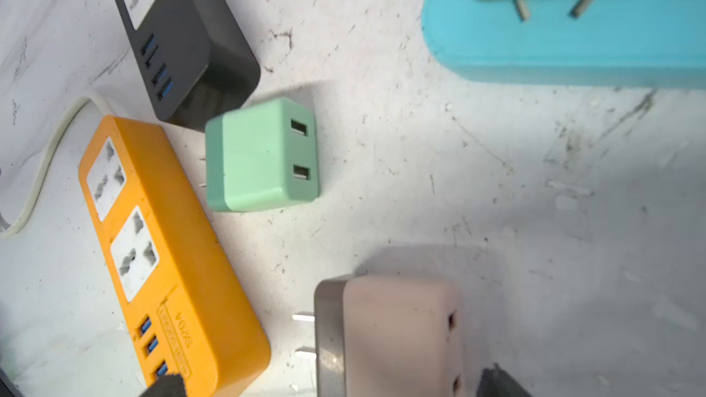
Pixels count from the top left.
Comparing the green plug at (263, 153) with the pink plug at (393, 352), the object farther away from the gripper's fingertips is the green plug.
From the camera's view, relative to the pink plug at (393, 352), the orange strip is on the left.
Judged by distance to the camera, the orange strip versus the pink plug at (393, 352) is farther.
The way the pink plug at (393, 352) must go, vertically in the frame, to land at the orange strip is up.
